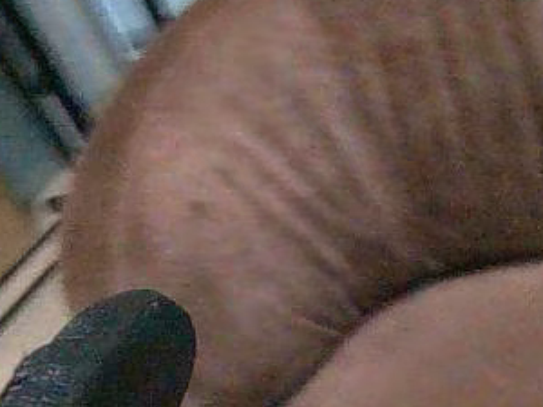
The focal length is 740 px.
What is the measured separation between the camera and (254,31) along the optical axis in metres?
0.685

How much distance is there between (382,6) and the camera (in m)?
0.665

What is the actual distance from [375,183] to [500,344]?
0.189m

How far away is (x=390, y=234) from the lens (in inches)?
28.14

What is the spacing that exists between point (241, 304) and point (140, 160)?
0.499 feet

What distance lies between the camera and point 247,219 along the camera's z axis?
664mm

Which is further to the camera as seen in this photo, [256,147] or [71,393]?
[256,147]

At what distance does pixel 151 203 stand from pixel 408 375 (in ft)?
0.882

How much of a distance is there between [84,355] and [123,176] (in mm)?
576

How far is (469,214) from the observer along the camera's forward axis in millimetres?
692

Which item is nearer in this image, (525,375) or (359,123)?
(525,375)

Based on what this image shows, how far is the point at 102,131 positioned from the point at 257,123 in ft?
0.452

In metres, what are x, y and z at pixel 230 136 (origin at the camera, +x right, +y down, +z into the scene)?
(-0.034, -0.057, 0.664)

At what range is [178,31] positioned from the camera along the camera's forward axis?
706 mm

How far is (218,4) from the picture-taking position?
2.319 ft

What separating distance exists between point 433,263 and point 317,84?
21.5cm

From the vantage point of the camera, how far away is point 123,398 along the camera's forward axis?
0.080 m

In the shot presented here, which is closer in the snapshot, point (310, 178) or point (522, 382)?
point (522, 382)

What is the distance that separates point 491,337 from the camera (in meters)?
0.638

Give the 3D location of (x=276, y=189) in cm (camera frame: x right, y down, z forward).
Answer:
(0.5, -1.2, 67.6)

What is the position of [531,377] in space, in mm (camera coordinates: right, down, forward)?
(213, 142, 577)

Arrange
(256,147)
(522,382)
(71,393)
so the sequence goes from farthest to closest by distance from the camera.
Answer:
(256,147), (522,382), (71,393)

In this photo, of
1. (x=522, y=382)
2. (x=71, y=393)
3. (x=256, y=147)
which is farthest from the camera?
(x=256, y=147)
